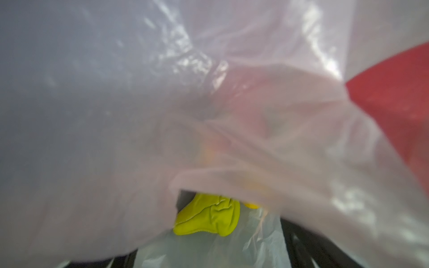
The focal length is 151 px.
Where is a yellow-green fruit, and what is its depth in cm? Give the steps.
Pixel: (209, 215)
Edge pixels: (178, 214), (239, 215)
Apparent size = √((239 − 178)² + (215 − 214)²) = 61 px
True size ≈ 7.9 cm
Distance = focal length × true size / apparent size = 151 × 7.9 / 61 = 19.6 cm
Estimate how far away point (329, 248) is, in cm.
6.5
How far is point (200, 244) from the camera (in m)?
0.23
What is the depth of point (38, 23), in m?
0.12
